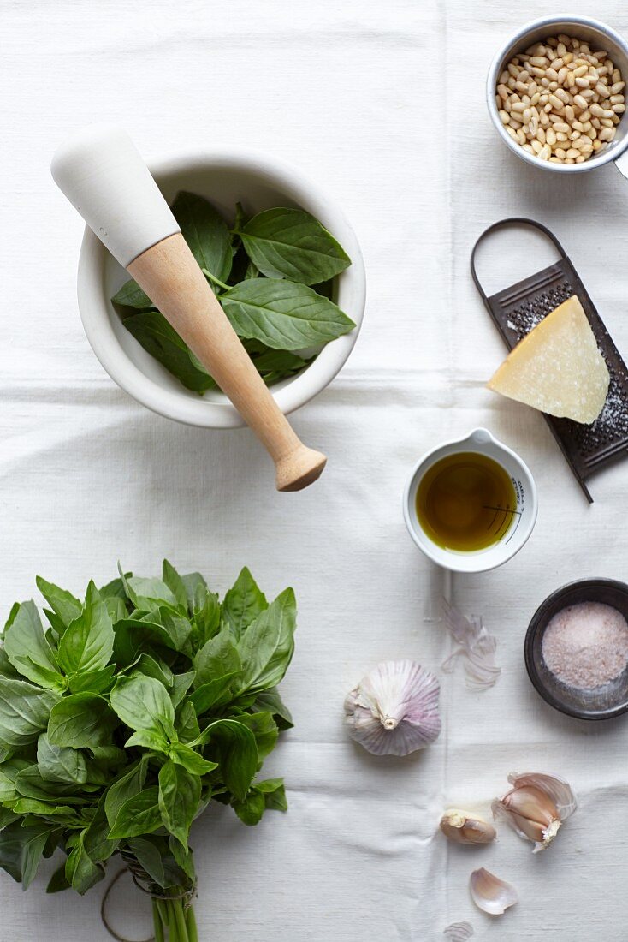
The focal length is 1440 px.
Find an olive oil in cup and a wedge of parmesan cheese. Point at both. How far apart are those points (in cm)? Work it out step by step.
Olive oil in cup: at (471, 504), depth ≈ 77.4 cm
Wedge of parmesan cheese: at (558, 367), depth ≈ 76.5 cm
Gap across the image ≈ 8.6 cm
Depth gap = 77.4 - 76.5 = 0.9 cm
Straight-line distance = √(gap across the image² + depth gap²) = √(8.6² + 0.9²) = 8.6 cm
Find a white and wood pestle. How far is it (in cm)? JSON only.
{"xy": [172, 283], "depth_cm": 66.5}
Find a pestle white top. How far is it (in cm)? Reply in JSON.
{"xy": [113, 190], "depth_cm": 65.2}
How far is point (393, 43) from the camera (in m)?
0.78
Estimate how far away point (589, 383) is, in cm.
76.8
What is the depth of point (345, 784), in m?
0.79
